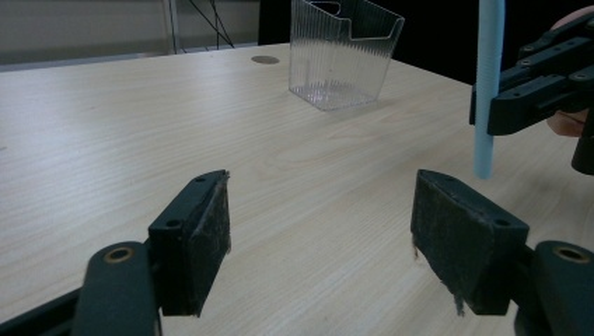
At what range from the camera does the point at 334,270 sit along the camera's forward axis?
0.184m

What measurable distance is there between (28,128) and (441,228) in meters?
0.345

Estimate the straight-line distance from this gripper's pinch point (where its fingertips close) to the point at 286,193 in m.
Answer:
0.125

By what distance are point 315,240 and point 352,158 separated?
111 millimetres

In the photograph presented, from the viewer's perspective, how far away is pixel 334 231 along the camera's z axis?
0.689ft

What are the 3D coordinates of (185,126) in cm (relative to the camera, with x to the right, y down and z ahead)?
(-11.2, -4.2, 30.5)

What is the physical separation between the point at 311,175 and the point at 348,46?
0.518 feet

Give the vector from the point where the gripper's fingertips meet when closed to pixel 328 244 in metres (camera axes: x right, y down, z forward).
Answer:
(0.011, 0.043, 0.087)

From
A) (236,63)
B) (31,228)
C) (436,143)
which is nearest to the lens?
(31,228)

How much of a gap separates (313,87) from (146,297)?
1.108 ft

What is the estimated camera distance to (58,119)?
290 mm

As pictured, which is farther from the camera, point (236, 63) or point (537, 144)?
point (236, 63)

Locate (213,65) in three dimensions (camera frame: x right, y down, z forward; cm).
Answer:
(-12.9, -15.9, 46.8)

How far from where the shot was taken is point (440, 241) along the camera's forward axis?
8.3 cm

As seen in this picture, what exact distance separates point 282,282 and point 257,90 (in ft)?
0.951

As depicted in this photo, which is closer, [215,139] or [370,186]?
[370,186]

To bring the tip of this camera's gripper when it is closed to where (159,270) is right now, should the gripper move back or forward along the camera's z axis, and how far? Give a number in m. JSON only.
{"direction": "back", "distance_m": 0.047}

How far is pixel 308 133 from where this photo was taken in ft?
1.054

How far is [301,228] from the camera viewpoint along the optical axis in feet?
0.684

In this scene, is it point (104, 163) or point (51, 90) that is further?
point (51, 90)

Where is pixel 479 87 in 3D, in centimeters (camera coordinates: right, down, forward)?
(9.8, -4.3, 16.2)

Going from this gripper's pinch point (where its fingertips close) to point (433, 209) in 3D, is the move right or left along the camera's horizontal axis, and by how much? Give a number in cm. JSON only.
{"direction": "right", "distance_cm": 2.9}

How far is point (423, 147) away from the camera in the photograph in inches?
12.74

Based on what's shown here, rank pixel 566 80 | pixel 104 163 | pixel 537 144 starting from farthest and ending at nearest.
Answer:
pixel 537 144 > pixel 104 163 > pixel 566 80

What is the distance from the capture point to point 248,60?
0.504 metres

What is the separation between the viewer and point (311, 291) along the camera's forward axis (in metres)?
0.170

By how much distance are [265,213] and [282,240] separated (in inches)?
1.05
